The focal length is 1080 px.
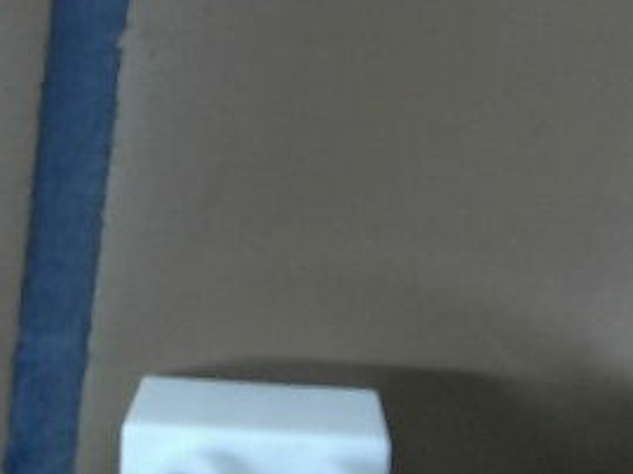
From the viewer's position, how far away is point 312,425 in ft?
0.456

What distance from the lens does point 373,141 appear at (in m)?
0.147

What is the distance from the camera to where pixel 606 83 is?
14.5 cm

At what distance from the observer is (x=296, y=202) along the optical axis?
148 mm

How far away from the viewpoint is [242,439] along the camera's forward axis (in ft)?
0.444

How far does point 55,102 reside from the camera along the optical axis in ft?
0.477

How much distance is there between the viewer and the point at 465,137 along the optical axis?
147 mm

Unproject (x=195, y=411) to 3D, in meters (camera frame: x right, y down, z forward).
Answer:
(-0.015, 0.022, 0.139)

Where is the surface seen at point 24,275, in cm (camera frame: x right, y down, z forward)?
(-4.1, 0.5, 15.0)

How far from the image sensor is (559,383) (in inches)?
6.03

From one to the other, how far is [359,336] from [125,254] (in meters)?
0.034

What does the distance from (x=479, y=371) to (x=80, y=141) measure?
0.063 meters

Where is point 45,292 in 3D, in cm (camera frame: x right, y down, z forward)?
(-3.8, 0.8, 15.0)

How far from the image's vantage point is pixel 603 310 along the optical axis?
151 mm

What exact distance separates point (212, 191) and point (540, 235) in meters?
0.045

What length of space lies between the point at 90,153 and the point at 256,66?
26 mm

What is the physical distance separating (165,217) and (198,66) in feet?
0.069

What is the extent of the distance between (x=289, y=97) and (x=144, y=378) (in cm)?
4.4
